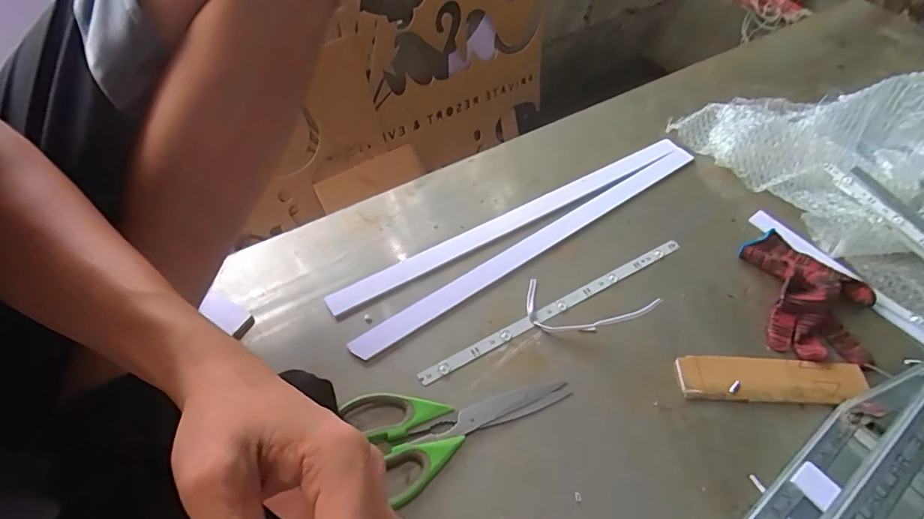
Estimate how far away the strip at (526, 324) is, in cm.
55.9
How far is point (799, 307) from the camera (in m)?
0.559
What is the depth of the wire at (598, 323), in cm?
53.9
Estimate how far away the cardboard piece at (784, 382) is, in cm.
50.9
